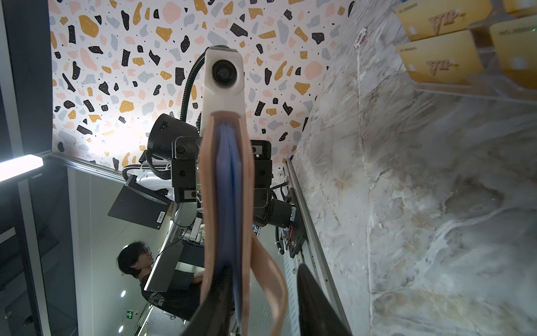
Does the end effector need a leftward or rightward shift to align with the gold card at pixel (440, 58)? Use a full sentence.
With the gripper as reference, the gold card at pixel (440, 58) sits to the right.
How far is the gold card at pixel (440, 58) in front of your fingers, counting only the direction they point? Use a full sentence.
To be level with the gold card at pixel (440, 58), the gripper must still advance 129 millimetres.
Before grasping, in my camera's picture, do I need to go up or down to point straight at the gold card at pixel (440, 58)? Use a full sentence.
The gripper, to aim squarely at the gold card at pixel (440, 58), must move in the image up.
